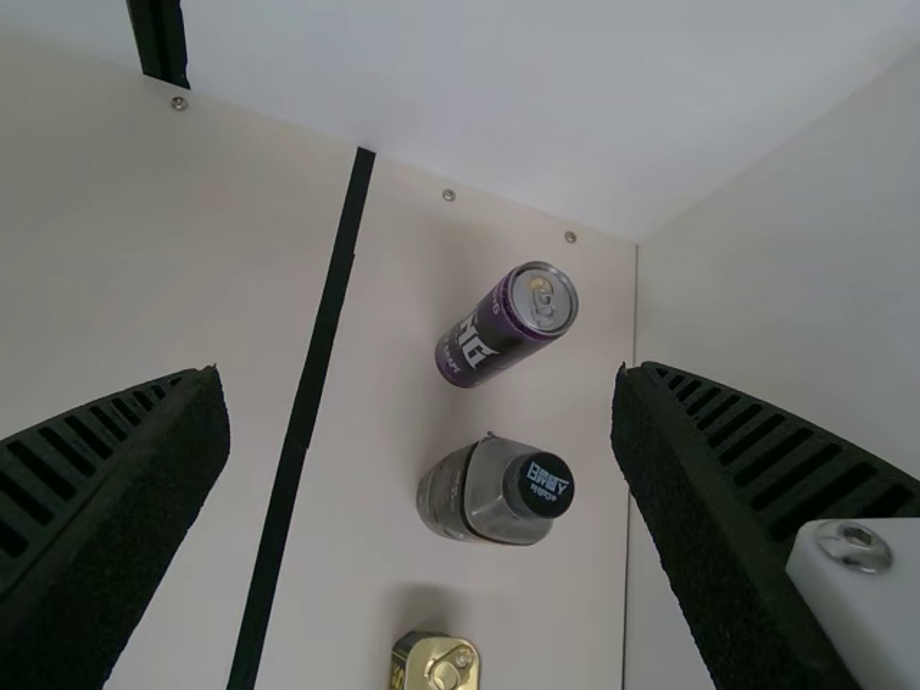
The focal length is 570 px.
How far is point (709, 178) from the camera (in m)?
0.53
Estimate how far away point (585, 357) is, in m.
0.57
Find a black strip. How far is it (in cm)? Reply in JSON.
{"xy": [158, 25], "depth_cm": 44.5}
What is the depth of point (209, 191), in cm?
48.1
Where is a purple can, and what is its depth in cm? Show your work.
Position in the image: (528, 309)
Endpoints: (481, 301), (530, 353)
Apparent span = sqrt((530 - 481)^2 + (353 - 301)^2) = 71 px
Actual span: about 5.1 cm
Distance = focal length * actual span / apparent span = 570 * 5.1 / 71 = 40.9 cm
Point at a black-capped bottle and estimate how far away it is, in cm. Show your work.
Position in the image: (499, 489)
Endpoints: (483, 539), (509, 440)
Apparent span = sqrt((509 - 483)^2 + (539 - 440)^2) = 102 px
Actual span: about 6.4 cm
Distance = focal length * actual span / apparent span = 570 * 6.4 / 102 = 35.8 cm
